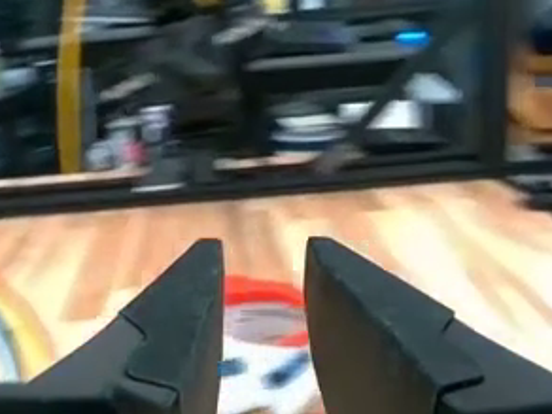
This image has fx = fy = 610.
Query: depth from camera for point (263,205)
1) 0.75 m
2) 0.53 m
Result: 1) 0.75 m
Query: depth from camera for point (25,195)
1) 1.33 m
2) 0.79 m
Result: 2) 0.79 m
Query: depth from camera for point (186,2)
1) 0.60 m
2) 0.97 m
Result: 1) 0.60 m
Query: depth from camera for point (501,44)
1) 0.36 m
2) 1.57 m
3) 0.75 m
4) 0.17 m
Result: 3) 0.75 m
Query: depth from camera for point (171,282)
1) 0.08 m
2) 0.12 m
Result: 1) 0.08 m
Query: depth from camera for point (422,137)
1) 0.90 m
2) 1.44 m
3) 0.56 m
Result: 1) 0.90 m
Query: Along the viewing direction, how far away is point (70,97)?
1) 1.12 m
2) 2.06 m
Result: 1) 1.12 m
